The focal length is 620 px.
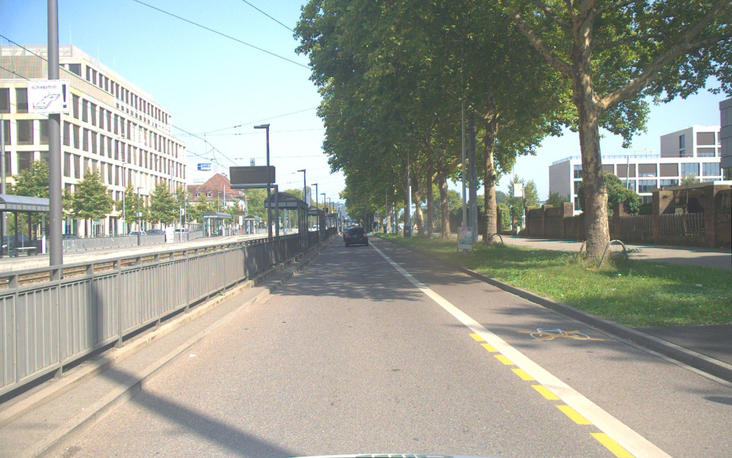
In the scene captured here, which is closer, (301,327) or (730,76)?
(301,327)

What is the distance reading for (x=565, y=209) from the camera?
148ft

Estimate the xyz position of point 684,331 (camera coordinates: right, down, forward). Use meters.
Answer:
(4.24, 1.37, 8.36)

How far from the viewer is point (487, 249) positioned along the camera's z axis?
98.8 ft

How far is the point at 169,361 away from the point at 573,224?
4018cm

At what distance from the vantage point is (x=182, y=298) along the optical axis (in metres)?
9.26

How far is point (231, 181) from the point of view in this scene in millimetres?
22933

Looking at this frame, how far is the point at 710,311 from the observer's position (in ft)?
31.0

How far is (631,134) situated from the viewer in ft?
102

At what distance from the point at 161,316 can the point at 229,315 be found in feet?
6.82

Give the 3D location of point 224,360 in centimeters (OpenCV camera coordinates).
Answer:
(-172, 150, 719)

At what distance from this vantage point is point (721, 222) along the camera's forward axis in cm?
2596

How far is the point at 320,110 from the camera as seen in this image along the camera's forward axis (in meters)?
44.7

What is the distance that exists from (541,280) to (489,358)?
801 centimetres

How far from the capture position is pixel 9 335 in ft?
15.1

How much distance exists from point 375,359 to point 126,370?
273 cm

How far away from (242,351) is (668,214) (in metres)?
27.6

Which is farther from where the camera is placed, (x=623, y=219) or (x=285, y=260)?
(x=623, y=219)

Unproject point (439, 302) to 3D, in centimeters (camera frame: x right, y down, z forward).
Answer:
(139, 149, 1258)

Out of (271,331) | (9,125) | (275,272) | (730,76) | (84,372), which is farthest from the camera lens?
(9,125)

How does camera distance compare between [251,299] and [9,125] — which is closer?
[251,299]

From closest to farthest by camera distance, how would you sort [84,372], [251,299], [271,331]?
[84,372] < [271,331] < [251,299]

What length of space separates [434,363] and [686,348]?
10.1 feet
